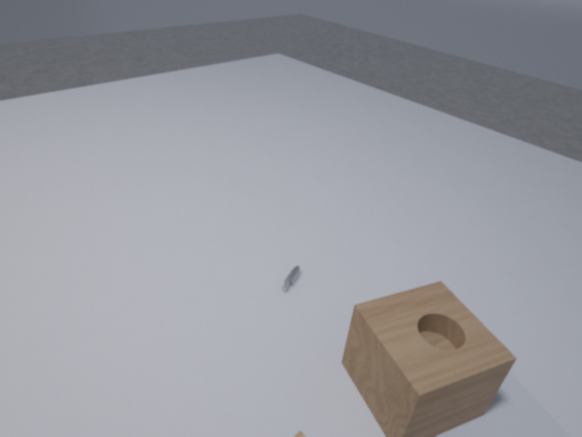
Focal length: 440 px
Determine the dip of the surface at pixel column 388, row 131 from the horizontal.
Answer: About 0 deg
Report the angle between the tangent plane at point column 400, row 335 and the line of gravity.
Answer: About 90 deg
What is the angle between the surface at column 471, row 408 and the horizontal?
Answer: About 90 deg
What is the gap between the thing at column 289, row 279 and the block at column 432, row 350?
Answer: About 9.7 cm
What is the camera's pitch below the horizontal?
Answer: About 35 deg
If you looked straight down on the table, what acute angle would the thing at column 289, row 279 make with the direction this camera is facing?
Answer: About 21 deg
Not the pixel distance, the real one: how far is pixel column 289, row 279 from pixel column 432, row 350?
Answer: About 17.8 cm
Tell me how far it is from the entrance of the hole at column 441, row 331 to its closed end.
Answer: About 2.1 cm
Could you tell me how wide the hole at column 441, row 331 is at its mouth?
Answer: About 3.5 cm
